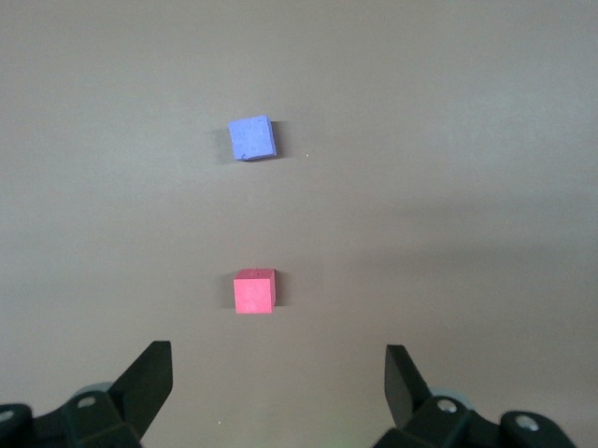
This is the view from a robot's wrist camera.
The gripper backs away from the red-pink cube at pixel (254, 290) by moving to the right.
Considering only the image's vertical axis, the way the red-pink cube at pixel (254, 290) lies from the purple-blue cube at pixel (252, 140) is down.
